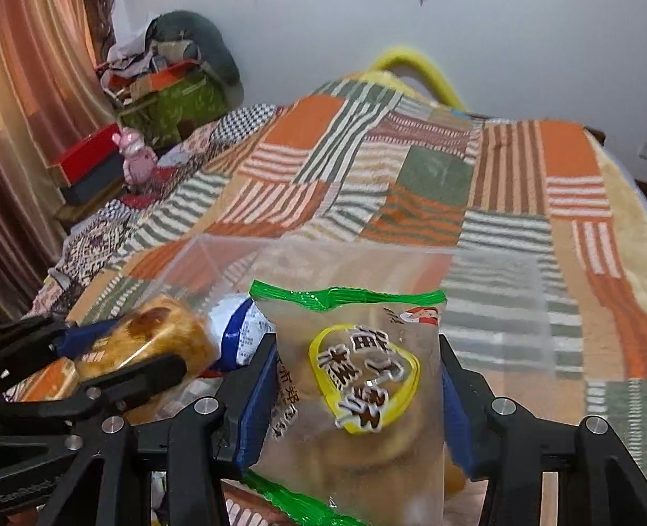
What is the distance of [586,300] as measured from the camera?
0.214 m

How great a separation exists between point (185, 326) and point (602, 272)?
1.338ft

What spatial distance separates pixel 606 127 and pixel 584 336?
4.999 feet

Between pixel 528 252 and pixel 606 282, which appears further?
pixel 528 252

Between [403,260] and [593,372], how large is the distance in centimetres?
19.6

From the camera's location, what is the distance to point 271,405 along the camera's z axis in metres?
0.094

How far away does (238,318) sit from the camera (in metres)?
0.201

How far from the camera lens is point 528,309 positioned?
21.9 cm

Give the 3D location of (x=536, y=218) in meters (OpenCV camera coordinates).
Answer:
(0.286, -0.062, 0.374)

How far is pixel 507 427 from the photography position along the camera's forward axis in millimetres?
63

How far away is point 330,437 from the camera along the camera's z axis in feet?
0.294

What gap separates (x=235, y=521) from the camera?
5.66 inches

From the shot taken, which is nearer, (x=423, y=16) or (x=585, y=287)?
(x=585, y=287)

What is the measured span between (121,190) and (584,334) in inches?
46.15

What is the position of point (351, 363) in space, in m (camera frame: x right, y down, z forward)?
(0.008, 0.032, 0.100)

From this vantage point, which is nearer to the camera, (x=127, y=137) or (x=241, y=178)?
(x=241, y=178)

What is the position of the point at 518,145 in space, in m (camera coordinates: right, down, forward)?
(0.341, -0.211, 0.483)

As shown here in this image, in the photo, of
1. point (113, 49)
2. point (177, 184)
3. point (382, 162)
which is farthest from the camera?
point (113, 49)

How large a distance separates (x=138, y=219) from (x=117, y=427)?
2.423ft

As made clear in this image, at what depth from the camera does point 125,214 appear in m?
0.740

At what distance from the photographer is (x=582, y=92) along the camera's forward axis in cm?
95.2

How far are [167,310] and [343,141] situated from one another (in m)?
0.478

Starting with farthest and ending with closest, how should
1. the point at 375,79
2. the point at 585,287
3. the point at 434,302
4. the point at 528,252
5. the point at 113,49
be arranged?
the point at 113,49, the point at 375,79, the point at 528,252, the point at 585,287, the point at 434,302
